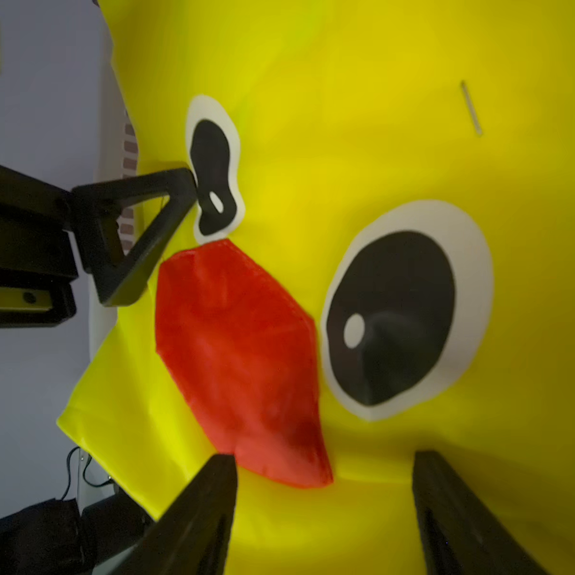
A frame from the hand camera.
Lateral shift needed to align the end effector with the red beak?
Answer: left 0.032 m
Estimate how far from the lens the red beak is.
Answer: 0.130 m
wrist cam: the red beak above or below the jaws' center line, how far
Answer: up 0.007 m
